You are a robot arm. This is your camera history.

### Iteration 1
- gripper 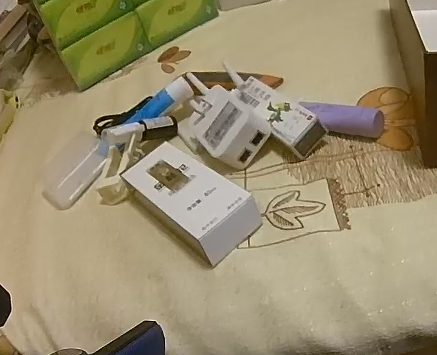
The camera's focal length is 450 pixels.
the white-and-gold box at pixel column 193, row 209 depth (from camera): 0.372 m
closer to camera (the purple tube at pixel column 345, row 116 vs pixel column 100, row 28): The purple tube at pixel column 345, row 116
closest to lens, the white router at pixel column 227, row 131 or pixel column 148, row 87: The white router at pixel column 227, row 131
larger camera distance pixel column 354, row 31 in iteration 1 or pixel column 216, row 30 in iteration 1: Pixel column 216, row 30 in iteration 1

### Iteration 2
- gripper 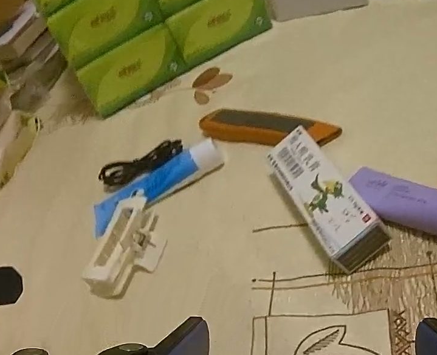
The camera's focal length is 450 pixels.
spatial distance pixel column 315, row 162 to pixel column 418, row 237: 0.091 m
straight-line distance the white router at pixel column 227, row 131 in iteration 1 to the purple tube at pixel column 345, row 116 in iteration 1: 0.113 m
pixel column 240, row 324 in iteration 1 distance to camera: 0.331 m
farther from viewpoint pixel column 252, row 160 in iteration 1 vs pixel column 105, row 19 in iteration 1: Pixel column 105, row 19 in iteration 1
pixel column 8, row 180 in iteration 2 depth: 0.608 m
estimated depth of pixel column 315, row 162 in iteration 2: 0.322 m
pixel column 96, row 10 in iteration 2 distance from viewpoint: 0.524 m
